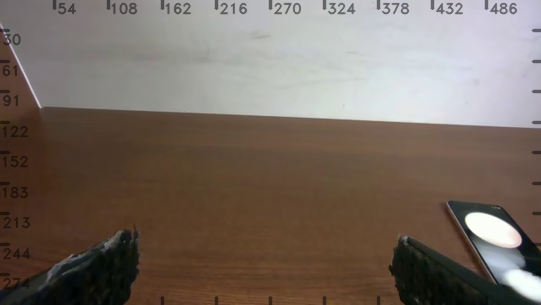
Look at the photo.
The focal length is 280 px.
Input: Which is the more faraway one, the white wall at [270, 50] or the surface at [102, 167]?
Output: white wall at [270, 50]
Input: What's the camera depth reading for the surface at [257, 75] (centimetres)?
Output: 58.7
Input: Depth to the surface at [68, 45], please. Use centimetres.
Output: 56.7
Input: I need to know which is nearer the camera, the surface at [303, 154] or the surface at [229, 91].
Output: surface at [303, 154]
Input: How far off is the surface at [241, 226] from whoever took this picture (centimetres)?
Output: 33.8
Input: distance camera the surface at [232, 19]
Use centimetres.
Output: 53.3
